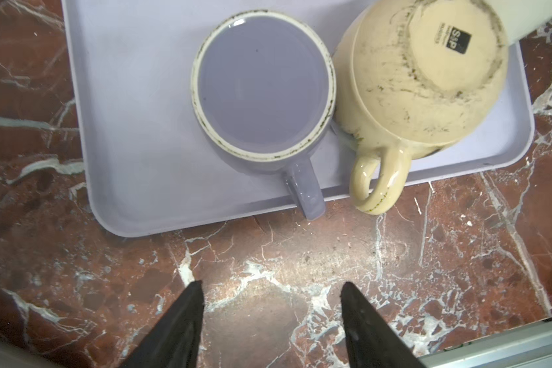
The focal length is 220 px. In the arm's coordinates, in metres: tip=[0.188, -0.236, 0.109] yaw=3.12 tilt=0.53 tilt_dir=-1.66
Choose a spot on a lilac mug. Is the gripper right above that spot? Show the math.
Lilac mug: at (263, 72)
Going straight down, the gripper lands at: (267, 238)
Gap right in the picture ≈ -0.004 m
Gap up in the picture ≈ 0.099 m
Picture right, in the arm's axes = (cos(yaw), sin(yaw)) = (cos(3.12), sin(3.12)) = (-1.000, 0.022)
Picture up, in the arm's axes = (-sin(yaw), cos(yaw)) = (-0.022, -1.000)
Move = gap right * picture right + gap up * picture up = -0.004 * (-1.000, 0.022) + 0.099 * (-0.022, -1.000) = (0.002, -0.099) m
Target = tip + move = (0.188, -0.236) + (0.002, -0.099) = (0.190, -0.335) m
Length of the move = sqrt(0.002^2 + (-0.099)^2) = 0.099 m
Lined up (within 0.02 m)? 0.099 >= 0.02, so no
